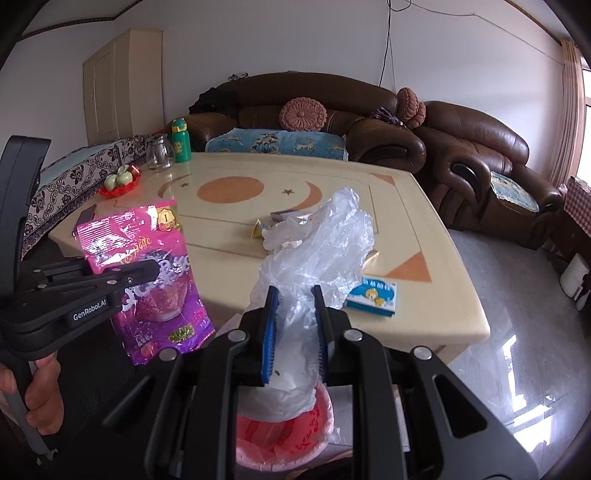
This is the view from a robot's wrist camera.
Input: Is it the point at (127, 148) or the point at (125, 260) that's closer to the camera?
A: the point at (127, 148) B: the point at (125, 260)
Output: B
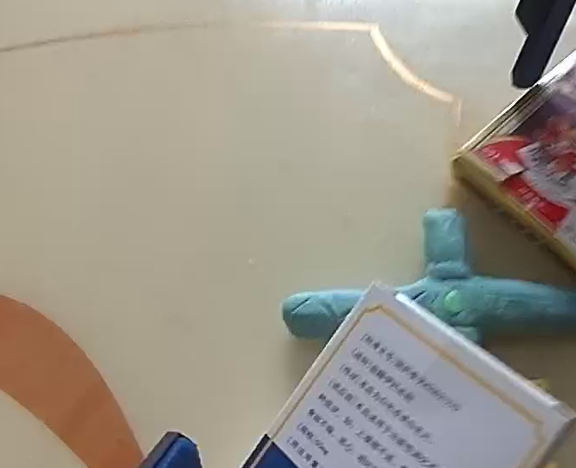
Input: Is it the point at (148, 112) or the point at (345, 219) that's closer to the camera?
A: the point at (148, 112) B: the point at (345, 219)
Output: B
